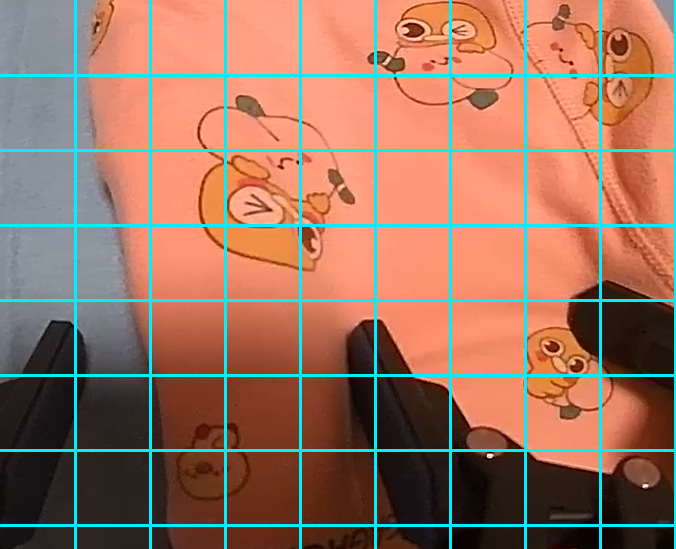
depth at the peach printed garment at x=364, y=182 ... 14 centimeters
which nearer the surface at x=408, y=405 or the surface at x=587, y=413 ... the surface at x=408, y=405
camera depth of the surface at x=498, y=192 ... 14 centimeters
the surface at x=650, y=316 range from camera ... 13 centimeters
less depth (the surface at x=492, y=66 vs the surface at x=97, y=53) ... the surface at x=97, y=53
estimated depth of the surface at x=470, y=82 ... 15 centimeters
